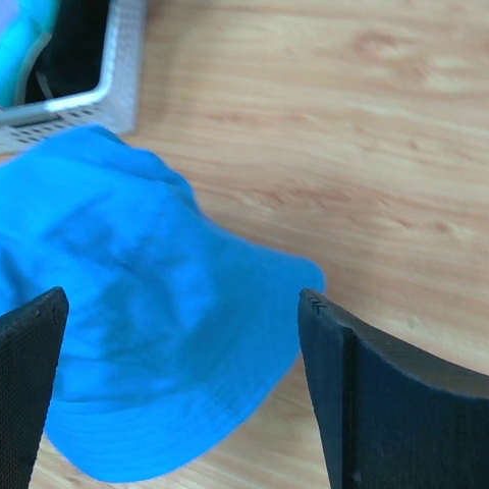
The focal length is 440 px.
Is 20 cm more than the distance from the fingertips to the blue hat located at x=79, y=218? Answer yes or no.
Yes.
